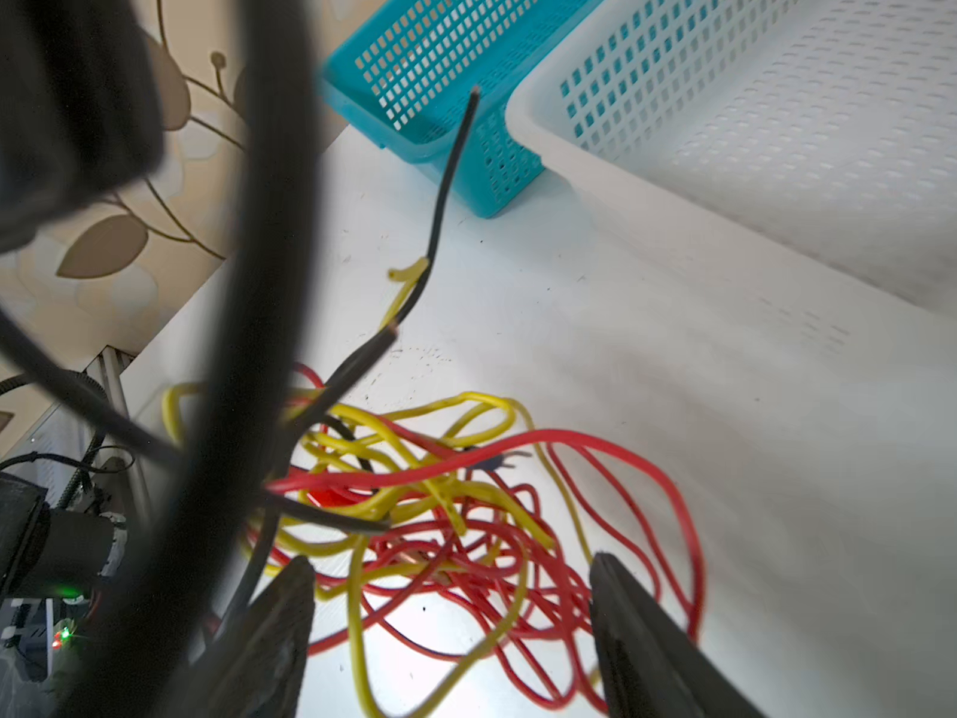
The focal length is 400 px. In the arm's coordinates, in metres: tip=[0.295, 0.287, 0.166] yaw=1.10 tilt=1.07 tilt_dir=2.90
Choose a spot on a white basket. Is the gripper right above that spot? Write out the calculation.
White basket: pixel (814, 123)
Going straight down, the gripper lands at: (559, 599)
Error right in the picture ≈ 0.209 m
Error up in the picture ≈ 0.255 m
Picture right, in the arm's axes = (cos(yaw), sin(yaw)) = (cos(1.10), sin(1.10)) = (0.454, 0.891)
Picture up, in the arm's axes = (-sin(yaw), cos(yaw)) = (-0.891, 0.454)
Move = error right * picture right + error up * picture up = 0.209 * (0.454, 0.891) + 0.255 * (-0.891, 0.454) = (-0.132, 0.302) m
Target = tip + move = (0.295, 0.287) + (-0.132, 0.302) = (0.163, 0.589) m
Length of the move = sqrt((-0.132)^2 + 0.302^2) = 0.330 m
Lined up (within 0.02 m)? 0.330 >= 0.02, so no
